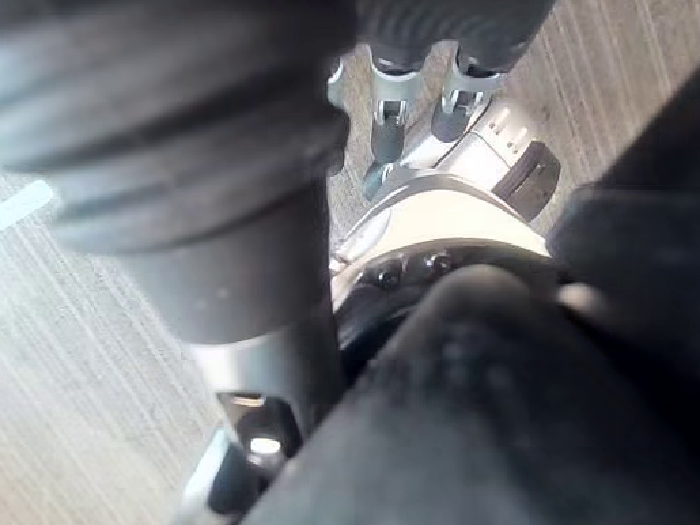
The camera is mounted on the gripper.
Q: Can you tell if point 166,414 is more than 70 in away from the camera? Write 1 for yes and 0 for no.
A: 0
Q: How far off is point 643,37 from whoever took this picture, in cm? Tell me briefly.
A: The distance from the camera to point 643,37 is 52.5 cm.
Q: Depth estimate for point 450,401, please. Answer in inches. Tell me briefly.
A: The range from the camera to point 450,401 is 2.4 in.
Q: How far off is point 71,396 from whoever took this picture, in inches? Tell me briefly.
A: Measured from the camera, point 71,396 is 32.7 in away.
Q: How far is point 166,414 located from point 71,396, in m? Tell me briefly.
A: The distance of point 166,414 from point 71,396 is about 0.209 m.
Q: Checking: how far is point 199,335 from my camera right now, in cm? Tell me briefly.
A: Looking through the camera, point 199,335 is about 6.3 cm away.
